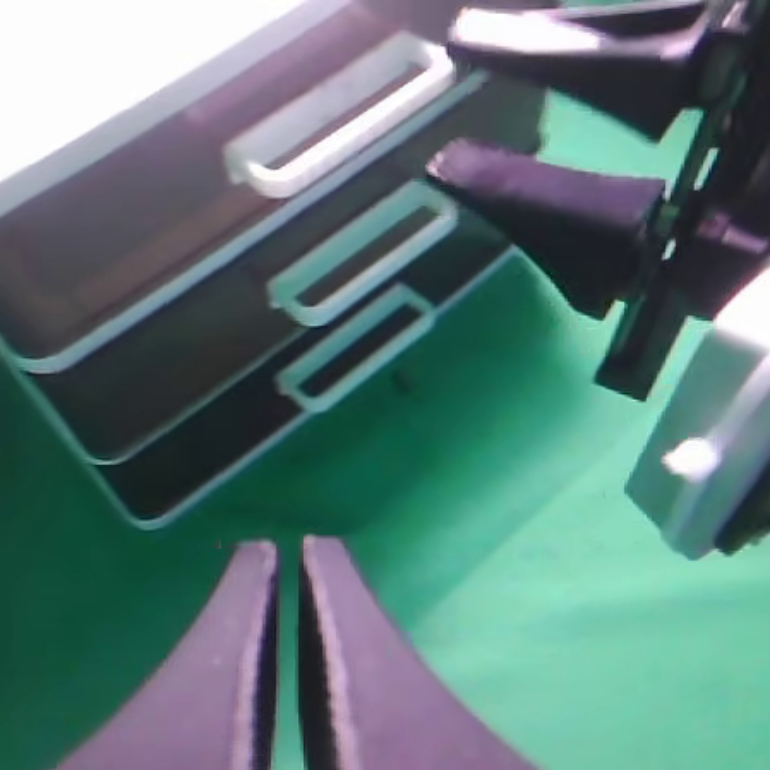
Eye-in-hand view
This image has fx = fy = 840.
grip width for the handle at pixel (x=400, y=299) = 4 cm
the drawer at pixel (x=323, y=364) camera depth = 51 cm
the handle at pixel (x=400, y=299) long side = 11 cm
